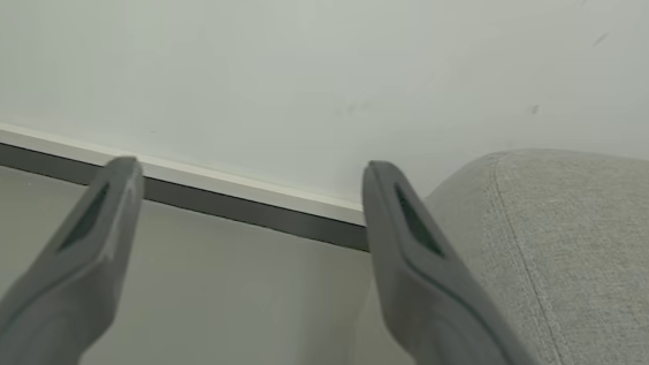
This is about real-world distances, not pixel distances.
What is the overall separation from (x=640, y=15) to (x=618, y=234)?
0.362 metres

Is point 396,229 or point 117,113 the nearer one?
point 396,229

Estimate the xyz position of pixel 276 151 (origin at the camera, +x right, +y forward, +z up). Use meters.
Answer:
(-0.062, 0.712, 0.040)

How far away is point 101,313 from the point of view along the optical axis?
86 millimetres

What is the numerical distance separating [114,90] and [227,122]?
0.146 meters

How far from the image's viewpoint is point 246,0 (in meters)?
0.599

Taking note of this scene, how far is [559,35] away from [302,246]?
0.402 m

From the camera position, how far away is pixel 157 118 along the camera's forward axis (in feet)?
2.273

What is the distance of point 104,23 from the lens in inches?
24.45

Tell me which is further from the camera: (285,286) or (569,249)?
(285,286)

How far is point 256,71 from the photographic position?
2.130 ft

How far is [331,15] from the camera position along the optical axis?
605 mm

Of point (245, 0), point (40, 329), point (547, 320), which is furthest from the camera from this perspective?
point (245, 0)

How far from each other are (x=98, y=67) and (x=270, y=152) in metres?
0.238

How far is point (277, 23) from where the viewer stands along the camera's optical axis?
0.612 m

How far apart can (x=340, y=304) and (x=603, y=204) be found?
0.411 m

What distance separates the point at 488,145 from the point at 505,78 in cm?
8.5

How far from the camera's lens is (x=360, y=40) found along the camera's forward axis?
620 mm

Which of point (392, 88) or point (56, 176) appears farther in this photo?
point (56, 176)

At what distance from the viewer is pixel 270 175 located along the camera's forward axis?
2.410 ft

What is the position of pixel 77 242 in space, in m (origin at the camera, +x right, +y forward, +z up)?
(-0.039, 0.086, -0.010)

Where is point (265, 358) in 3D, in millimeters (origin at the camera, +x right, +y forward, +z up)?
(-66, 619, -189)

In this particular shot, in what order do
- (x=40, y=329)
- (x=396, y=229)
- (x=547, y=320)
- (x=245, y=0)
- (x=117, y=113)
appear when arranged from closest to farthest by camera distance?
(x=40, y=329), (x=396, y=229), (x=547, y=320), (x=245, y=0), (x=117, y=113)
